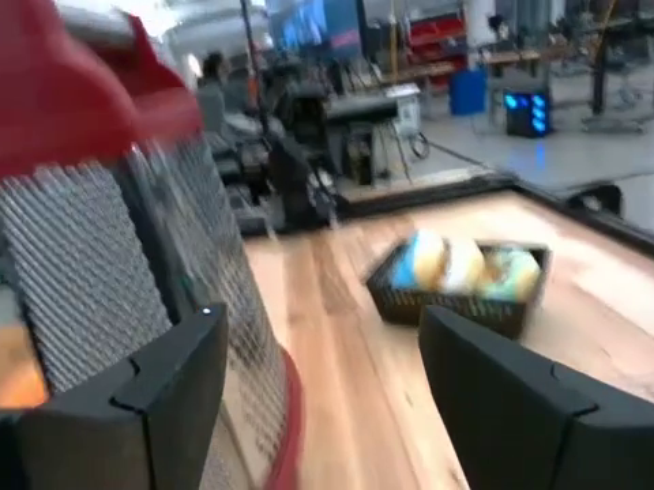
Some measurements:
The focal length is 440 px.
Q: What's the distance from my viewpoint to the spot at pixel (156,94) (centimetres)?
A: approximately 23.2 centimetres
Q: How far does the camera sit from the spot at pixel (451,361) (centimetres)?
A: approximately 9.2 centimetres
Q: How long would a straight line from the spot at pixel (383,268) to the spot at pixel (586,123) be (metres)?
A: approximately 5.210 metres
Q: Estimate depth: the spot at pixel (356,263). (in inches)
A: approximately 24.4 inches
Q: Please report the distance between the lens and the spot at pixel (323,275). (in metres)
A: approximately 0.602 metres
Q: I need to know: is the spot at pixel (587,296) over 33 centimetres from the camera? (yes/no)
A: yes
